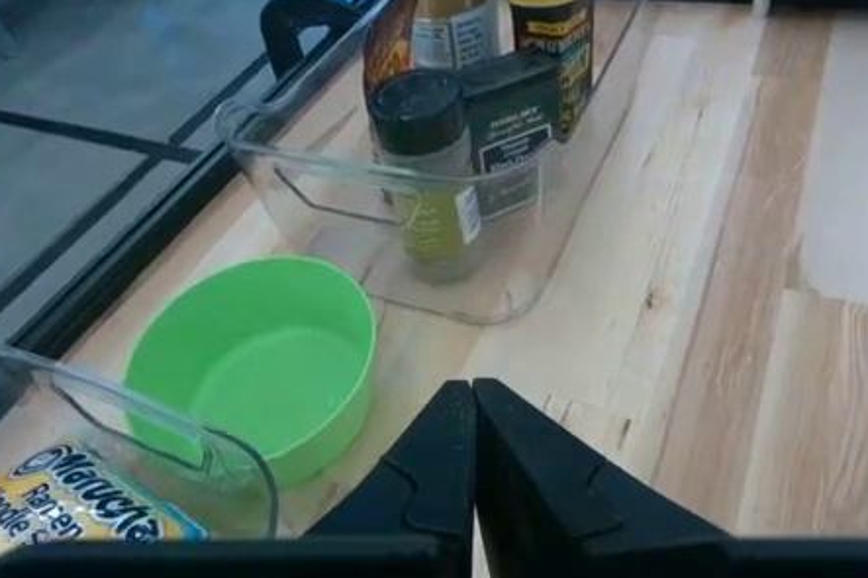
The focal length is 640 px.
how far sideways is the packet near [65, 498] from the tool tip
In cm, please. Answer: left: 12.4 cm
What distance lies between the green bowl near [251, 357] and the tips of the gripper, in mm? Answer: 255 mm
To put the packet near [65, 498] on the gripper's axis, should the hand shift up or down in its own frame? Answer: down
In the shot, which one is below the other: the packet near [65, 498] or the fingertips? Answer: the packet near [65, 498]
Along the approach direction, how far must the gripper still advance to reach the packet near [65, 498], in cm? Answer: 7.0 cm
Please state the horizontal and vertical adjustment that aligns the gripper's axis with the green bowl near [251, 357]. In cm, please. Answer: left: 10.1 cm / down: 9.5 cm
